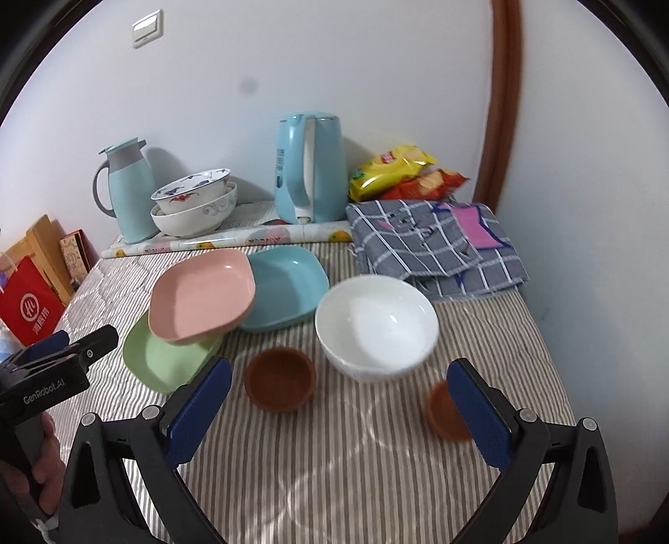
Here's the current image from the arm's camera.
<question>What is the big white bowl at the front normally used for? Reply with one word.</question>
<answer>Serving</answer>
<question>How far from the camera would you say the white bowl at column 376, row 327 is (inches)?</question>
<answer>11.5 in</answer>
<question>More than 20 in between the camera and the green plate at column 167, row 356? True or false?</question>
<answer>False</answer>
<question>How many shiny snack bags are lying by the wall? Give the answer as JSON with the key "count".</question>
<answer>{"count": 2}</answer>
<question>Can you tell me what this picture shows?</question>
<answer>A robotic gripper is open over a table with a striped cloth that holds colourful dishes, bowls, pitchers, snack bags and a folded checked cloth.</answer>
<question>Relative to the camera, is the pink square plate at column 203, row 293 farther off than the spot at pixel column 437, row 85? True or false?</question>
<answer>False</answer>
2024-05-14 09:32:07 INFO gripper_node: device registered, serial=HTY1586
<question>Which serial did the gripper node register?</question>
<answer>The gripper node registered serial HTY1586.</answer>
